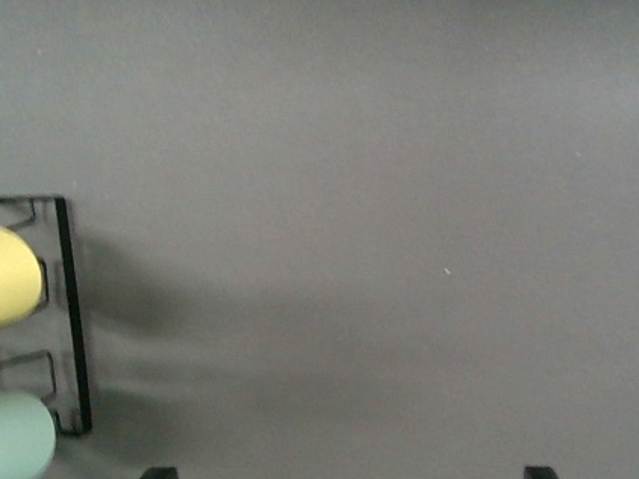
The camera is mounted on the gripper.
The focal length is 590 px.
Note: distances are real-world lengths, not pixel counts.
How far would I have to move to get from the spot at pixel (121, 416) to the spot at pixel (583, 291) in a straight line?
around 432 mm
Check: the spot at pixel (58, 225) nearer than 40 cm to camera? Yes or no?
no
